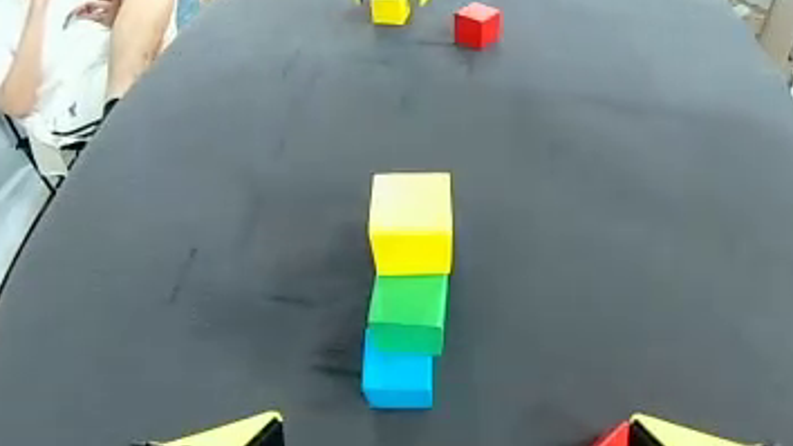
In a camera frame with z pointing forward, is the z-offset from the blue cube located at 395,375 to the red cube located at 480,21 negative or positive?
Positive.
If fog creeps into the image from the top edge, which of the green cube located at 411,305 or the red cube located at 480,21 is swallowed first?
The red cube.
